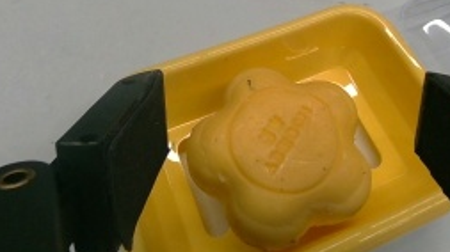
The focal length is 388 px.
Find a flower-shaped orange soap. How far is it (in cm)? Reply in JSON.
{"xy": [282, 160], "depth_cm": 12.6}
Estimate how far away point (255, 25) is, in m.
0.210
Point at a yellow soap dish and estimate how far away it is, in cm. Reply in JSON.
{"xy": [374, 48], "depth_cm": 17.2}
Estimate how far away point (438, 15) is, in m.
0.216
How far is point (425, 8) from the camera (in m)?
0.218
